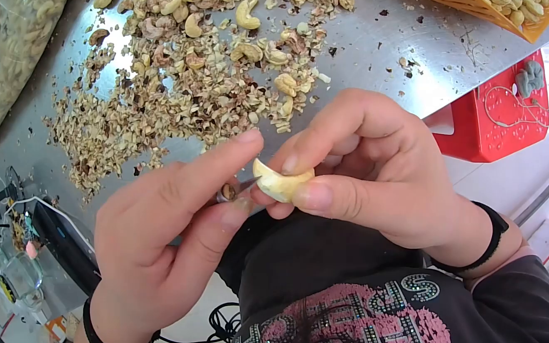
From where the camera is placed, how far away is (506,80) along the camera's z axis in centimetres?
33.1

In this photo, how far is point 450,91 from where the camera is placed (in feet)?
0.593

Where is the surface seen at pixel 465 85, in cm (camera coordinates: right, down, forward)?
(17.3, -8.0, 17.7)

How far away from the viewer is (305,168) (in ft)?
0.334

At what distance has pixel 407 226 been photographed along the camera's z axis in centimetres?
10.3

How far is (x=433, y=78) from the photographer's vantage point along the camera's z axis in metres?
0.180

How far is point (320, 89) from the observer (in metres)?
0.195

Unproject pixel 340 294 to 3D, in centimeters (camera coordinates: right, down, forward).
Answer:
(5.8, 11.5, 21.3)

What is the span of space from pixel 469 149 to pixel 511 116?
0.130 metres

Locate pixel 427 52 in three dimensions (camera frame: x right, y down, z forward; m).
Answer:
(0.128, -0.104, 0.174)

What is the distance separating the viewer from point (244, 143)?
3.92 inches

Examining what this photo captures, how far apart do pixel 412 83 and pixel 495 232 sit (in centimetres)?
15.5

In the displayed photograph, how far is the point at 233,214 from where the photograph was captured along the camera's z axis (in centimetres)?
10.8

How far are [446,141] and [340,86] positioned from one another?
450 mm

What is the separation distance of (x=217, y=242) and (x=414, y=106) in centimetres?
18.6

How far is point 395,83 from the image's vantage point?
186 millimetres
